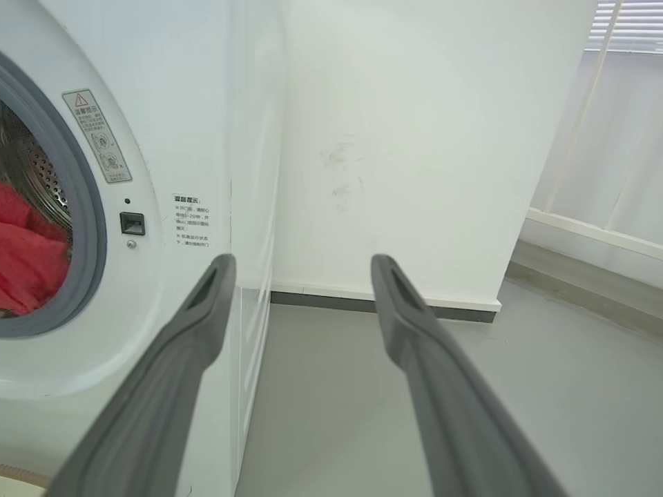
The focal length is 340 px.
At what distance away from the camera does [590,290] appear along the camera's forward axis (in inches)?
51.46

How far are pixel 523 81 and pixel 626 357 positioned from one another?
855 mm

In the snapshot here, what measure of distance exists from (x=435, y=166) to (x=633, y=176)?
3.116ft

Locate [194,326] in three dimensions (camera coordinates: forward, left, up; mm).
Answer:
(81, 33, -19)

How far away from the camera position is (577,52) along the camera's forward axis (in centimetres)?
81.1

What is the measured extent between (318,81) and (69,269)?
0.682 m

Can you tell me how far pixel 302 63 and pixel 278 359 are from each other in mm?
719

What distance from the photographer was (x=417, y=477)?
0.624m

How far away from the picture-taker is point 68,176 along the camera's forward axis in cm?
28.7

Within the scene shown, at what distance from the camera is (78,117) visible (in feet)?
0.885

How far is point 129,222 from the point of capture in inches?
12.28

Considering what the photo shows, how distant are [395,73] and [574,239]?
1.191 metres

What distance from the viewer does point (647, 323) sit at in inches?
47.86

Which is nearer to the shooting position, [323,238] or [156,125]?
[156,125]

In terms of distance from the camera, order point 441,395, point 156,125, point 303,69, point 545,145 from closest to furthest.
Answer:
point 441,395
point 156,125
point 303,69
point 545,145

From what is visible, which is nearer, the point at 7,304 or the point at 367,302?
the point at 7,304

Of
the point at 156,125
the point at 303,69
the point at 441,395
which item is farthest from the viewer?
the point at 303,69

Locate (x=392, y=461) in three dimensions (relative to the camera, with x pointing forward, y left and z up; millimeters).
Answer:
(649, -114, -399)

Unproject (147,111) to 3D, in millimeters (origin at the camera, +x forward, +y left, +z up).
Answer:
(254, 145, 108)

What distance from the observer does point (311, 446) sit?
65.1 cm

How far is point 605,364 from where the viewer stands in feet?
3.305

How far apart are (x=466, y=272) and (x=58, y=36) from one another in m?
1.032

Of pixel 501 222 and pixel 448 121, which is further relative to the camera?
pixel 501 222
